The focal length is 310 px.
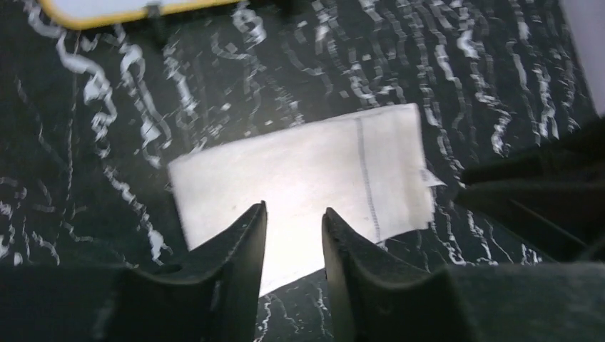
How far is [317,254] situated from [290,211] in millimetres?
60

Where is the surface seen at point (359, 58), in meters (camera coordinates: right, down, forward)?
(0.079, -0.146, 0.386)

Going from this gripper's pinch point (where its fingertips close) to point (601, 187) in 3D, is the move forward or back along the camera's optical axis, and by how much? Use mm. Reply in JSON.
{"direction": "forward", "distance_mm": 25}

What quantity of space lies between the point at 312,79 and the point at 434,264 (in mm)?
289

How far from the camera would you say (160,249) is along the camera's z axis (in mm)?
301

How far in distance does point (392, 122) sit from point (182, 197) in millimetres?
262

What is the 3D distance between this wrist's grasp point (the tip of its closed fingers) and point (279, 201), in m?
0.184

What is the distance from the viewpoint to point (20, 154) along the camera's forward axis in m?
0.267

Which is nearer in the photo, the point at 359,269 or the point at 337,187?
the point at 359,269

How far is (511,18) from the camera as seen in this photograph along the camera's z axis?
480mm

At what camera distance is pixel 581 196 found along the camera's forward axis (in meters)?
0.182

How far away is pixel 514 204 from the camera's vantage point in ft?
0.691

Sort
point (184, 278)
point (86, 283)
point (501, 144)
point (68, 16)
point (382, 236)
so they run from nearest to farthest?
point (86, 283) → point (184, 278) → point (68, 16) → point (382, 236) → point (501, 144)

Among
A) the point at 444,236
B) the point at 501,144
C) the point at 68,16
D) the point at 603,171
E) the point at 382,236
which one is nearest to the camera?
the point at 603,171

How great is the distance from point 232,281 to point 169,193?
0.853 feet

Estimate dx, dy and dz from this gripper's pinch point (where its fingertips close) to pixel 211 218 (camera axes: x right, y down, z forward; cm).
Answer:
(-8.5, 2.7, 16.6)

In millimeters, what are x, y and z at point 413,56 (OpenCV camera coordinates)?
(157, -158, 414)

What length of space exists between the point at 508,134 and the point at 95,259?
55.9 centimetres

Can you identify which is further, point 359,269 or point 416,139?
point 416,139

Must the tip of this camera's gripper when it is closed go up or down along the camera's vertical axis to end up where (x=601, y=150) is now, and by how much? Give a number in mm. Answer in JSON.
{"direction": "up", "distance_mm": 33}

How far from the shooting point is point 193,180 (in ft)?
1.027

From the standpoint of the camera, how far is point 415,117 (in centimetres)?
40.5

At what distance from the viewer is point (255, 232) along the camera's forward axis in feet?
0.369

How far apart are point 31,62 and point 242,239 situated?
30.6 cm

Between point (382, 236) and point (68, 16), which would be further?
point (382, 236)

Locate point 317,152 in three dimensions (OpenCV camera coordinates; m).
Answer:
(0.023, -0.024, 0.347)

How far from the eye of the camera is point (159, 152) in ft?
1.001
